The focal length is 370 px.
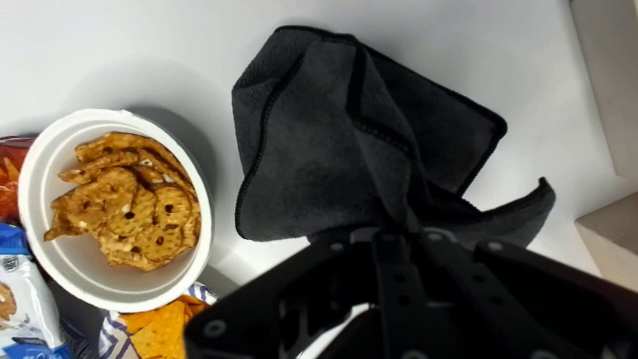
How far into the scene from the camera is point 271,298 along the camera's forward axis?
0.311 feet

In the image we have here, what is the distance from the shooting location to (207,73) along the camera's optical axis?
306 mm

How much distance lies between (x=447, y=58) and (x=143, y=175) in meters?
0.27

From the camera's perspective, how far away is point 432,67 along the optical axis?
0.28m

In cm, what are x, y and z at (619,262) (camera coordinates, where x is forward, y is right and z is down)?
(24.2, 19.7, 5.4)

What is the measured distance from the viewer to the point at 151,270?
31.1 cm

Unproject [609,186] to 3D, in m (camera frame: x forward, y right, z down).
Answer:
(0.275, 0.217, 0.004)

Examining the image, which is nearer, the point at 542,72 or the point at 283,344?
the point at 283,344

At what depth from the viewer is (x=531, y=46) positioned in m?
0.27

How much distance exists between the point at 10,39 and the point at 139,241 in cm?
21.7

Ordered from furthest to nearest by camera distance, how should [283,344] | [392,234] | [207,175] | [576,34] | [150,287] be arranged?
[207,175], [150,287], [576,34], [392,234], [283,344]

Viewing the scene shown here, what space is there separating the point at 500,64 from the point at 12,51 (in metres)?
0.41

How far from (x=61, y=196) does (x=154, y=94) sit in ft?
0.37

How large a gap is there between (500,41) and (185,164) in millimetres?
245

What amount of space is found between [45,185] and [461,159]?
1.063ft

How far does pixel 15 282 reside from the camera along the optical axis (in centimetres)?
28.3

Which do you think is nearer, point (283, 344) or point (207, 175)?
point (283, 344)

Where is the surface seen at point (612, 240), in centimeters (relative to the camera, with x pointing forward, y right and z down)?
(24.3, 19.3, 3.9)

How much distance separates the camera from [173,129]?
0.32 meters

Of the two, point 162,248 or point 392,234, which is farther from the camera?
point 162,248

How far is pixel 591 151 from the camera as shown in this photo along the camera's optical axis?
0.27 meters

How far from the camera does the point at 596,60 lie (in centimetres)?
24.9

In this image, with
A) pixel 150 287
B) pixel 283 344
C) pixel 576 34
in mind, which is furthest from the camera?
pixel 150 287
